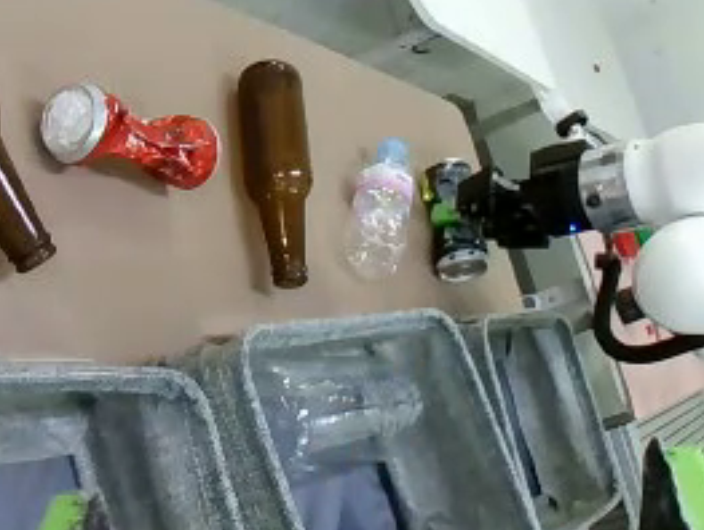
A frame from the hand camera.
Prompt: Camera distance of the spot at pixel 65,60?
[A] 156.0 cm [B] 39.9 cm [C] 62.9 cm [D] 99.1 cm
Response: C

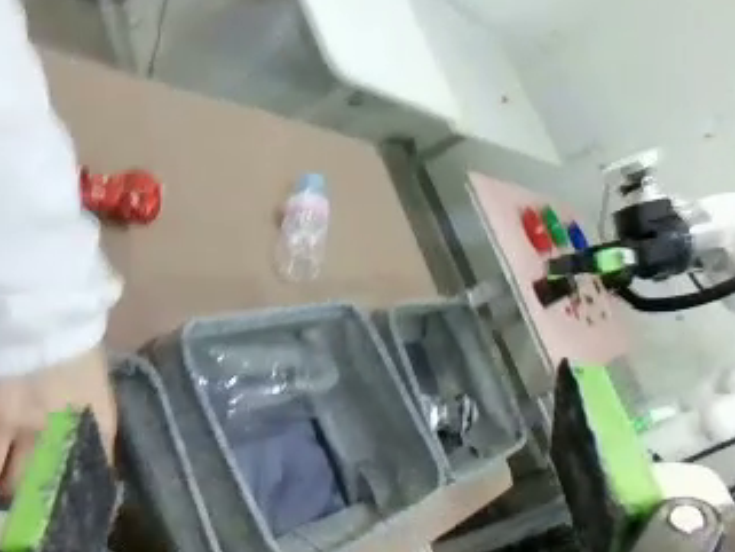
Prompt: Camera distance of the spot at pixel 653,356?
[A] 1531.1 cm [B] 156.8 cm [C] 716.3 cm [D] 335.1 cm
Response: D

